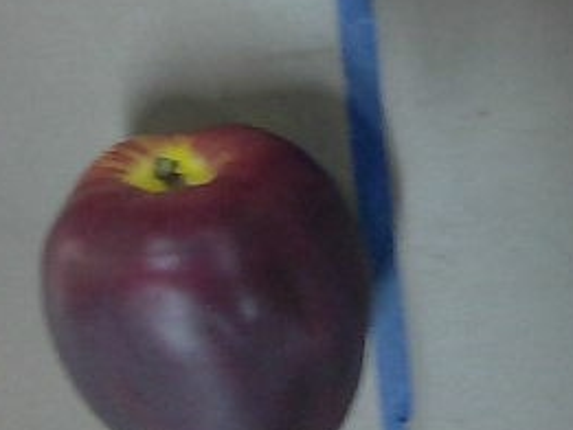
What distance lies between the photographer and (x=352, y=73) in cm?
26.4

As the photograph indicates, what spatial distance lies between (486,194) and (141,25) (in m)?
0.102

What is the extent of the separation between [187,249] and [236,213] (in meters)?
0.013

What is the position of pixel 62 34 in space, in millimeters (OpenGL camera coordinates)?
(-60, 49, -277)

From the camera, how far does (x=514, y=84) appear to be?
255 mm

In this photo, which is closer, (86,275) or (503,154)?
(86,275)

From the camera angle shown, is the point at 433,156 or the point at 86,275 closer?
the point at 86,275

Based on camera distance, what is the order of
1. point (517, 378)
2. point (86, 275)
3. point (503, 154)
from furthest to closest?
point (517, 378), point (503, 154), point (86, 275)

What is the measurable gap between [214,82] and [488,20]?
7.5 cm

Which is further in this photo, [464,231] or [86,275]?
[464,231]

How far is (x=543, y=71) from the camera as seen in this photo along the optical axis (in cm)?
25.2

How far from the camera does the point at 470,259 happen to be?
28.0 cm

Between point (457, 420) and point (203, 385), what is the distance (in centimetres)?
9.8

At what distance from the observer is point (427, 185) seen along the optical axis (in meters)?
0.273

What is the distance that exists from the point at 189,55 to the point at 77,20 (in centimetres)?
3.1

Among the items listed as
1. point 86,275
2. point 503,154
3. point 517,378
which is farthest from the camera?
point 517,378

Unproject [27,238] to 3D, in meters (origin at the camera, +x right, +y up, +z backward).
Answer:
(-0.074, -0.006, -0.307)

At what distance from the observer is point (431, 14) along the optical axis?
0.252m

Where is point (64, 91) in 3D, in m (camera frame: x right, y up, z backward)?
(-0.060, 0.034, -0.285)

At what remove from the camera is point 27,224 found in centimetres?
30.5

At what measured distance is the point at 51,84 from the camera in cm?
28.4

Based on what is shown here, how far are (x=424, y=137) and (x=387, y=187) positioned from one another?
1.8cm

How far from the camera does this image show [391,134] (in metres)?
0.269
